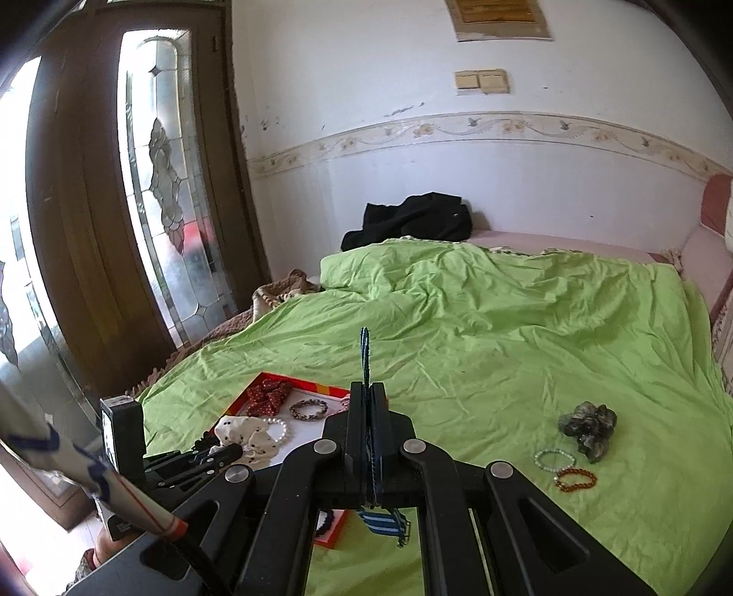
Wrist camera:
how much farther the point at (x=221, y=251) is than the point at (x=193, y=179) ... 198 mm
nearer item, the point at (x=207, y=104) vs the point at (x=394, y=310) ... the point at (x=394, y=310)
the point at (x=270, y=409) depth ... 450 mm
sensor-to-point at (x=570, y=300) distance ... 497 mm
point-to-point distance the point at (x=221, y=251)–the point at (x=392, y=454) ... 1260 mm
the point at (x=570, y=300) / the point at (x=193, y=179) distance ... 1346 mm
